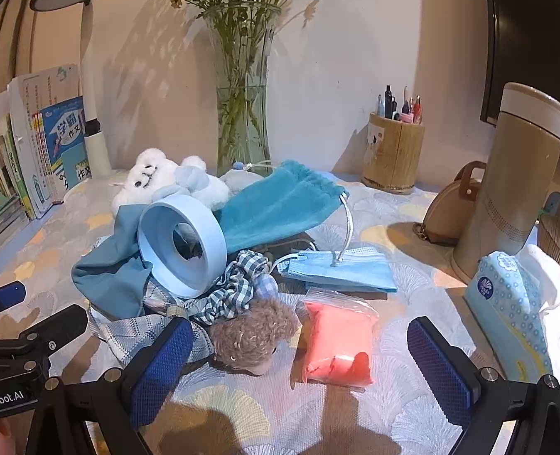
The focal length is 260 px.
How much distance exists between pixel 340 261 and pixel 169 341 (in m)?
0.155

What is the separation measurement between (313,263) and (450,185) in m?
0.180

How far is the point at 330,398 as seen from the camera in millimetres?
126

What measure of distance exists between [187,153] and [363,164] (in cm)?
33.2

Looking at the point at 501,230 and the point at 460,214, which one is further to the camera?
the point at 460,214

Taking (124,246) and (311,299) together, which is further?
(311,299)

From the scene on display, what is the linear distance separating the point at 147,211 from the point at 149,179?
45 millimetres

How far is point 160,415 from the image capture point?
0.111 m

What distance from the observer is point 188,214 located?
139mm

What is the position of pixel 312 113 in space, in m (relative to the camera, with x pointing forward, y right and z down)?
(0.409, 0.053, -0.198)

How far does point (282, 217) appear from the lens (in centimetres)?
22.2

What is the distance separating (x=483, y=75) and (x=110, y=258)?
601 mm

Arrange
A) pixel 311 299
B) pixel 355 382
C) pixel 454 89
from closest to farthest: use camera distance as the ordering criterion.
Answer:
pixel 355 382 < pixel 311 299 < pixel 454 89

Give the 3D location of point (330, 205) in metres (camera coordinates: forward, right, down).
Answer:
(0.210, 0.042, -0.019)

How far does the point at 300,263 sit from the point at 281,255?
36 millimetres

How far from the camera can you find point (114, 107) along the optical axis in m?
0.427

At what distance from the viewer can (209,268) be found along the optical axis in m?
0.142

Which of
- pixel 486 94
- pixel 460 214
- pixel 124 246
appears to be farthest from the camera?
pixel 486 94

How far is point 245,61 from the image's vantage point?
317 millimetres

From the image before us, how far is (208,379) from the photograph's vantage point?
0.137 m

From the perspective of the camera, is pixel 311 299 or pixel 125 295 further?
pixel 311 299

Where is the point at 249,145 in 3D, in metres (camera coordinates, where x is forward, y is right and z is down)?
(0.396, -0.051, -0.133)

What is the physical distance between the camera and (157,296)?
0.142 metres
